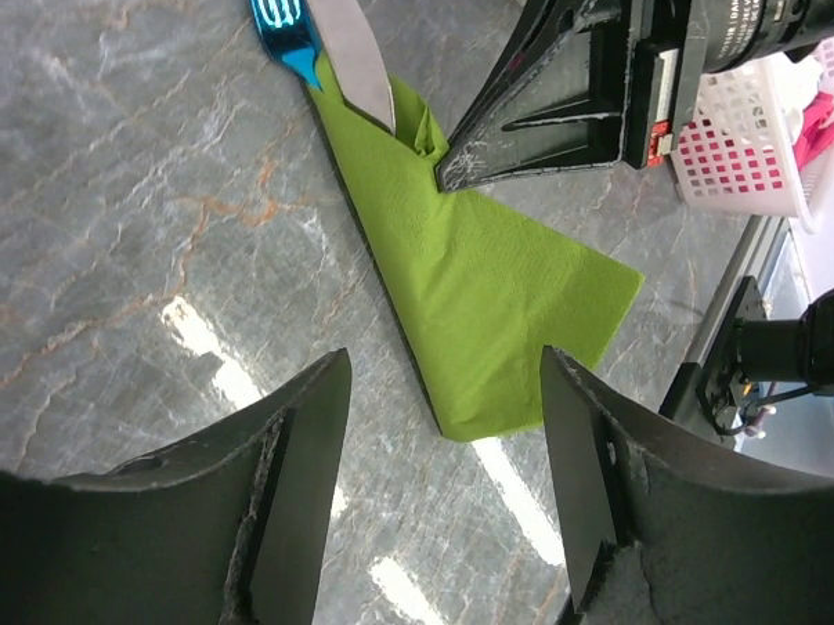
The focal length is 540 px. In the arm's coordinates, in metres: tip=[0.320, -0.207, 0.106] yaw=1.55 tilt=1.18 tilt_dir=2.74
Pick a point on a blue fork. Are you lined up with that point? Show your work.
Blue fork: pixel (284, 22)
Where the gripper would land if lowered vertically: (283, 368)
Gap right in the picture ≈ -0.015 m
Gap up in the picture ≈ 0.142 m
Picture right, in the arm's axes = (cos(yaw), sin(yaw)) = (cos(1.55), sin(1.55)) = (0.021, 1.000)
Picture up, in the arm's axes = (-sin(yaw), cos(yaw)) = (-1.000, 0.021)
Move = gap right × picture right + gap up × picture up = -0.015 × (0.021, 1.000) + 0.142 × (-1.000, 0.021) = (-0.142, -0.012) m
Target = tip + move = (0.320, -0.207) + (-0.142, -0.012) = (0.178, -0.219) m
Length of the move = √((-0.142)² + (-0.012)²) = 0.143 m
Lined up (within 0.02 m)? 0.143 ≥ 0.02, so no
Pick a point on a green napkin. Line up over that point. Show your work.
Green napkin: pixel (490, 286)
Where the gripper would land if lowered vertically: (283, 368)
Gap right in the picture ≈ 0.085 m
Gap up in the picture ≈ 0.039 m
Picture right, in the arm's axes = (cos(yaw), sin(yaw)) = (cos(1.55), sin(1.55)) = (0.021, 1.000)
Picture up, in the arm's axes = (-sin(yaw), cos(yaw)) = (-1.000, 0.021)
Move = gap right × picture right + gap up × picture up = 0.085 × (0.021, 1.000) + 0.039 × (-1.000, 0.021) = (-0.037, 0.086) m
Target = tip + move = (0.320, -0.207) + (-0.037, 0.086) = (0.283, -0.121) m
Length of the move = √((-0.037)² + 0.086²) = 0.094 m
Lined up to begin with (within 0.02 m)? 0.094 ≥ 0.02, so no
